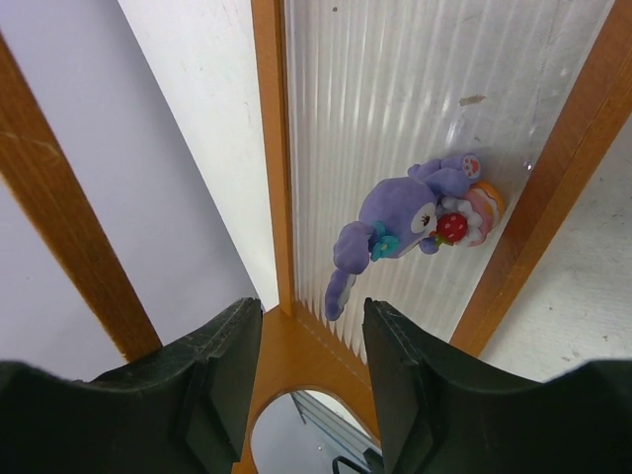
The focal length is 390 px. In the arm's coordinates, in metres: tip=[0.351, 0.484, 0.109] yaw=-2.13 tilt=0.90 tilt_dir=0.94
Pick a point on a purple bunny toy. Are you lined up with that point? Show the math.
Purple bunny toy: pixel (396, 221)
Where the gripper would land, going straight down: (457, 189)
Error right in the image ≈ 0.007 m, after correcting for the viewing angle (in raw pixels, the point is left of the landing spot)
Error up in the image ≈ 0.016 m, after correcting for the viewing angle (in raw pixels, the point is below the landing spot)
Image right, in the arm's axes = (cos(yaw), sin(yaw)) = (cos(-2.13), sin(-2.13)) = (-0.531, -0.848)
Image up, in the arm's axes = (-sin(yaw), cos(yaw)) = (0.848, -0.531)
Move = error right × image right + error up × image up = 0.007 × (-0.531, -0.848) + 0.016 × (0.848, -0.531) = (0.010, -0.014) m
Goal = tip + move = (0.351, 0.484) + (0.010, -0.014) = (0.361, 0.470) m
Length of the move = √(0.010² + (-0.014)²) = 0.017 m
Lined up (within 0.02 m)? 0.017 < 0.02, so yes
